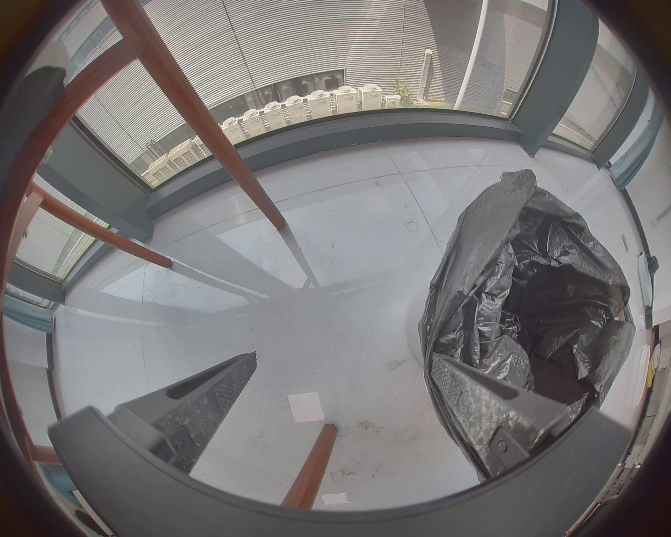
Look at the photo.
From where this photo was taken, how far away is the point at (368, 419)? Answer in a sentence.
Answer:
The camera is 10.1 in from the point at (368, 419).
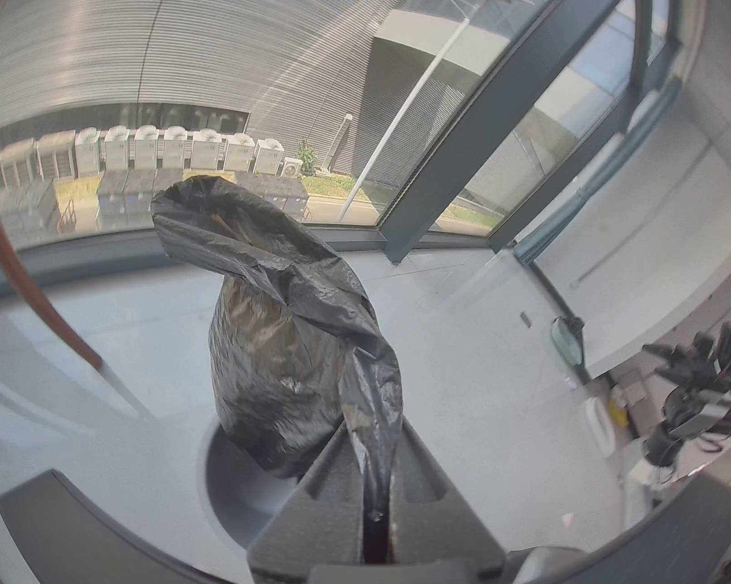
From where this photo was taken, how far away is the point at (352, 252)? Answer in a sentence.
Answer:
The camera is 34.4 in from the point at (352, 252).
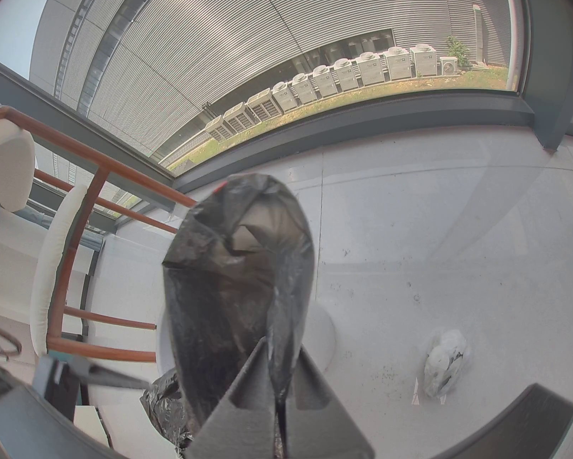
From where this photo was taken, how far away is the point at (327, 239)? Answer in a sentence.
Answer:
The camera is 15.8 in from the point at (327, 239).
